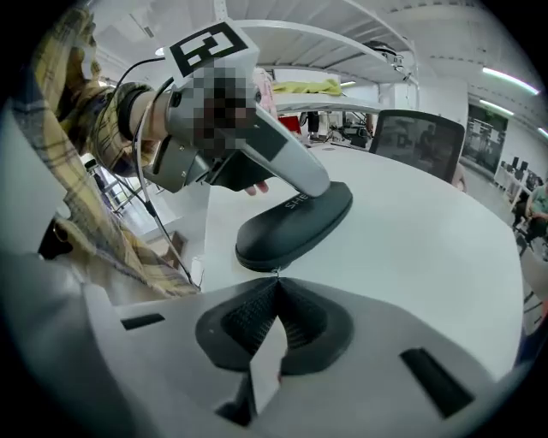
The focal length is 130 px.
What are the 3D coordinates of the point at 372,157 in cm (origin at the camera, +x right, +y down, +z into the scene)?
(35.2, -20.9, 38.7)

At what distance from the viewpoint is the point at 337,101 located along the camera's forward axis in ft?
1.892

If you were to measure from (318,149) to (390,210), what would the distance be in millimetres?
486

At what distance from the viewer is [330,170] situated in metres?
0.333

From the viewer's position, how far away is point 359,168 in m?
0.323

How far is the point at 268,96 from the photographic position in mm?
476

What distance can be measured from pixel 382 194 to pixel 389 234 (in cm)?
11.3

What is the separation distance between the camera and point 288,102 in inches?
20.59

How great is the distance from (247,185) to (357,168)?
32.6cm

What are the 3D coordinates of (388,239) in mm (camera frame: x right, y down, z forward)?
(144, 33, 135)

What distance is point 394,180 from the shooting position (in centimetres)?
24.5

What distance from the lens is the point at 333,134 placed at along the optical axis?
3.546 ft

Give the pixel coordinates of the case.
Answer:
(294, 225)

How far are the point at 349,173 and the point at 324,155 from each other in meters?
0.200

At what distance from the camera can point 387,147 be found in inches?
21.45
